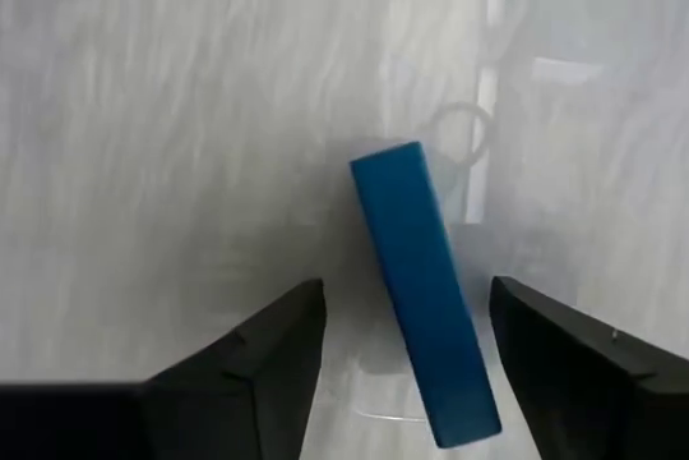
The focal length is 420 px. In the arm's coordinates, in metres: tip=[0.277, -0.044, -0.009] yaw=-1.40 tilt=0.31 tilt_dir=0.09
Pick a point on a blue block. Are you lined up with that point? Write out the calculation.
Blue block: at (420, 288)
Going straight down, the gripper lands at: (403, 302)
Offset right in the image ≈ 0.001 m
Offset up in the image ≈ 0.008 m
Image right, in the arm's axes = (cos(yaw), sin(yaw)) = (cos(-1.40), sin(-1.40)) = (0.170, -0.985)
Image up, in the arm's axes = (-sin(yaw), cos(yaw)) = (0.985, 0.170)
Move = offset right × image right + offset up × image up = 0.001 × (0.170, -0.985) + 0.008 × (0.985, 0.170) = (0.008, 0.000) m
Goal = tip + move = (0.277, -0.044) + (0.008, 0.000) = (0.285, -0.044) m
Length of the move = √(0.008² + 0.000²) = 0.008 m
Lined up (within 0.02 m)? 0.008 < 0.02, so yes
